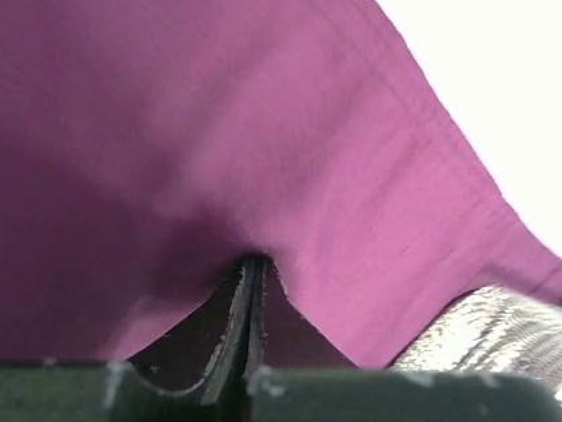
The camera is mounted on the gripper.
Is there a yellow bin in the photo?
No, there is no yellow bin in view.
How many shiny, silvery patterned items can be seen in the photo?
Just one.
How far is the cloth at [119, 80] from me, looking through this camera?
89 millimeters
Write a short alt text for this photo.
Close-up from a gripper camera of purple fabric on a white surface, with a shimmery piece of material at the lower right.
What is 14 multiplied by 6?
14 multiplied by 6 is 84.
